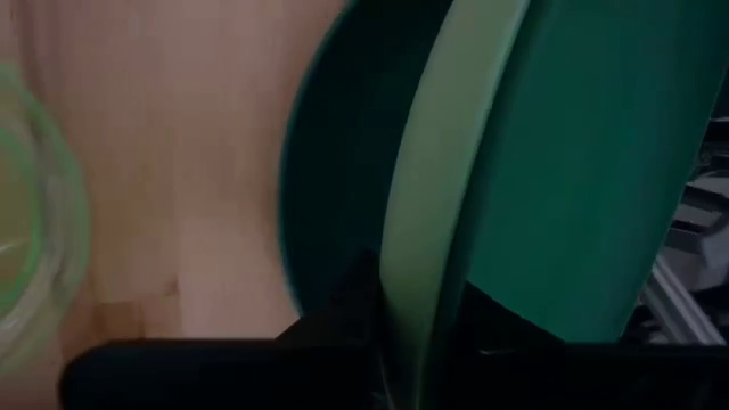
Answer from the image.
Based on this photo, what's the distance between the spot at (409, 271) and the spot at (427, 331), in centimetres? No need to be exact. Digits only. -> 1
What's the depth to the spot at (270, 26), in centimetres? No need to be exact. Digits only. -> 16
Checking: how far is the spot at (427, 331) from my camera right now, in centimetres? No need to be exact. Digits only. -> 7
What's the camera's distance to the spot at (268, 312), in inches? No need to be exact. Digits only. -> 7
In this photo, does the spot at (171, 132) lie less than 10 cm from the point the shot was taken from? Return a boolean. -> False
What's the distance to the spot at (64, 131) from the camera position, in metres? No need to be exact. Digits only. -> 0.14
